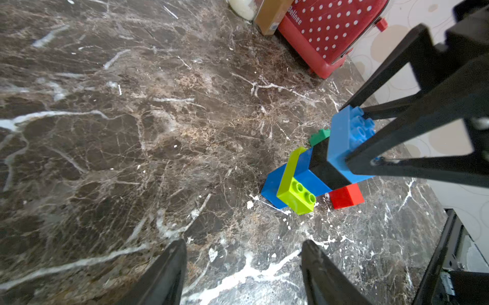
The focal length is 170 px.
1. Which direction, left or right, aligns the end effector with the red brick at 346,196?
Right.
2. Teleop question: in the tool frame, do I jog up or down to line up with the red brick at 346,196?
It's down in the gripper's frame.
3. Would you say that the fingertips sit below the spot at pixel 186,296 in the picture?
No.
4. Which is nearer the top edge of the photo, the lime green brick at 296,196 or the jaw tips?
The lime green brick at 296,196 is closer to the top edge than the jaw tips.
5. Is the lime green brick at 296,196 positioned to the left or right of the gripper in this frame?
The lime green brick at 296,196? right.
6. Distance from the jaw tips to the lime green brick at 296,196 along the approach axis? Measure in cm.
About 6.3 cm, forward only.
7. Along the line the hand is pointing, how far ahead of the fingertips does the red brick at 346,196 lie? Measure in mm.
That'd be 135 mm.
